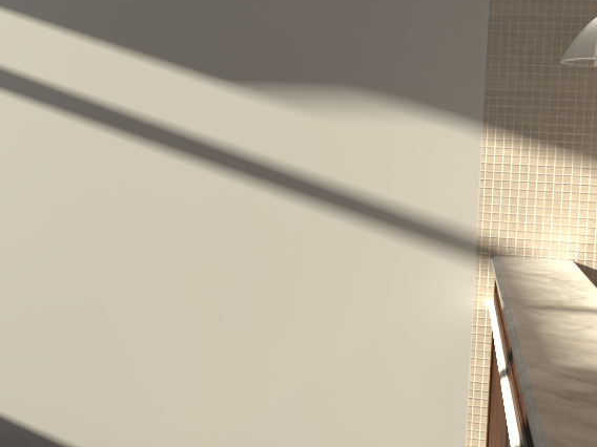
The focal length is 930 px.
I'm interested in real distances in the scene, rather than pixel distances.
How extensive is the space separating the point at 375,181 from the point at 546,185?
2.22ft

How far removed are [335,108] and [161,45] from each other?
2.69ft

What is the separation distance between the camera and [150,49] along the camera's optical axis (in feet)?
13.2

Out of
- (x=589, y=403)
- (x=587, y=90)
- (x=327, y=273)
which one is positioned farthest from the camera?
(x=327, y=273)

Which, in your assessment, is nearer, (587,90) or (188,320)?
(587,90)

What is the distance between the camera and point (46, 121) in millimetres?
4132

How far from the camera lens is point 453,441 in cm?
395

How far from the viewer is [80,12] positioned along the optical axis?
4055 millimetres

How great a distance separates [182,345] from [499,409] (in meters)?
1.51

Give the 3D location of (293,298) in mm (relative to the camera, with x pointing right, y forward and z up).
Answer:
(-22, 4010, -320)

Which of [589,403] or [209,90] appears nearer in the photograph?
[589,403]

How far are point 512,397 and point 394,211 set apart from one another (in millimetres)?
1560

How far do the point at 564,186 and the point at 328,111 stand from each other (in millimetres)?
995

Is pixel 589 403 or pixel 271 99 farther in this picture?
pixel 271 99

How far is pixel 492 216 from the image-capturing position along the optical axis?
3833 millimetres

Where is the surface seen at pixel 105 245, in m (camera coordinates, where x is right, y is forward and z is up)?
(-0.87, 4.14, -0.10)

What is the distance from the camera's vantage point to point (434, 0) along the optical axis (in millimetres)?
3793

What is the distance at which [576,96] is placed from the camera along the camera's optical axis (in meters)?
3.73

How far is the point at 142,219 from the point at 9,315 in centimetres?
79

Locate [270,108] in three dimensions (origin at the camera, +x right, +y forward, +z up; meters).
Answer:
(-0.12, 3.95, 0.49)

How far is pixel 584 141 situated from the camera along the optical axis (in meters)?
3.75

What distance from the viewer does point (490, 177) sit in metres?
3.82

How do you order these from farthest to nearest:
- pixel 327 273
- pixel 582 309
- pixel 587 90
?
pixel 327 273 → pixel 587 90 → pixel 582 309
